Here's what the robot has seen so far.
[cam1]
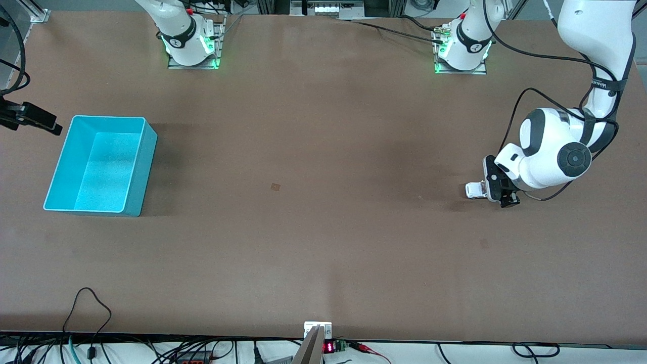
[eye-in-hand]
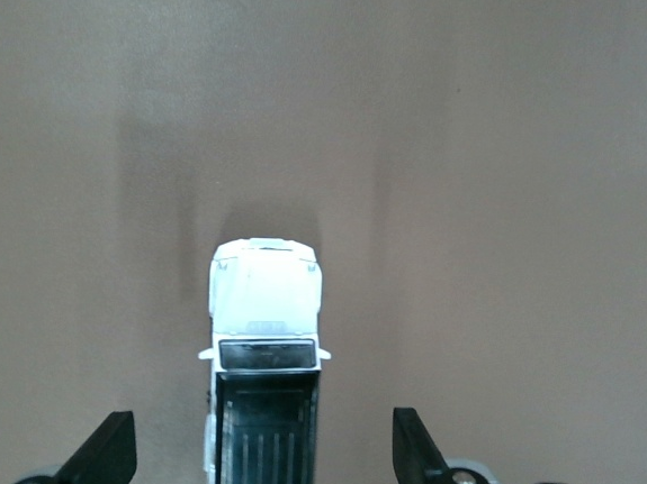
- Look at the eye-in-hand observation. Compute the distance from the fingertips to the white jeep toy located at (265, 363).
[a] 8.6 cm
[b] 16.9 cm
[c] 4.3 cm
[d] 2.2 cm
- d
